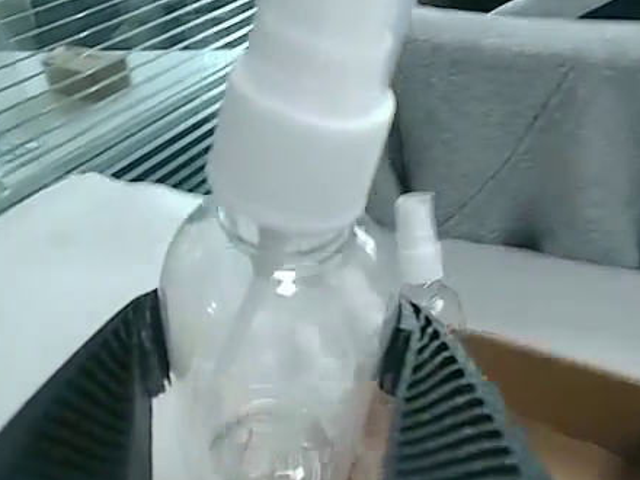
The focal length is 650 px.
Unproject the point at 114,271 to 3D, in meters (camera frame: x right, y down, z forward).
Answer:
(-0.189, 0.029, 0.595)

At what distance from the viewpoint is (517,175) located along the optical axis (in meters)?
0.49

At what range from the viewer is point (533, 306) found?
474mm

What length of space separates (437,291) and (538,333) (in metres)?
0.13

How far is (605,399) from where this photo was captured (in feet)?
1.14

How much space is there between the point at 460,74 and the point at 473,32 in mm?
31

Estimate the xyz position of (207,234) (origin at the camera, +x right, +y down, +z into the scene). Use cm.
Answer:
(-2.1, -0.1, 12.2)

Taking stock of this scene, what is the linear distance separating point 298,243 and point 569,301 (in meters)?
0.40

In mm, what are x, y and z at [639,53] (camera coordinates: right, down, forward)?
(186, -110, 391)

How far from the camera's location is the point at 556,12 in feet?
1.55

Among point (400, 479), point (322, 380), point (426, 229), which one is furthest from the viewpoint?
point (426, 229)

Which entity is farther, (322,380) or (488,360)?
(488,360)

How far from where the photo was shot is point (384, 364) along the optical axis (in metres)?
0.13

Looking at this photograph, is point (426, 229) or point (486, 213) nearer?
point (426, 229)

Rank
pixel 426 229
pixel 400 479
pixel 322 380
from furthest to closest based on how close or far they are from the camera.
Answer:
pixel 426 229 → pixel 322 380 → pixel 400 479

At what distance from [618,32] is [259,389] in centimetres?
36.4

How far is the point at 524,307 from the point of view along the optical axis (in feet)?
1.55

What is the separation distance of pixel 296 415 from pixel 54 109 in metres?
0.73

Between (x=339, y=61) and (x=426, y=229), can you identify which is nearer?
(x=339, y=61)

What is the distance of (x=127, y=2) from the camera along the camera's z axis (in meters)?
0.83

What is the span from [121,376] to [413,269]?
242 millimetres

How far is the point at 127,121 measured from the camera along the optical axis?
2.817 ft

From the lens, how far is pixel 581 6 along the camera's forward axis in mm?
468
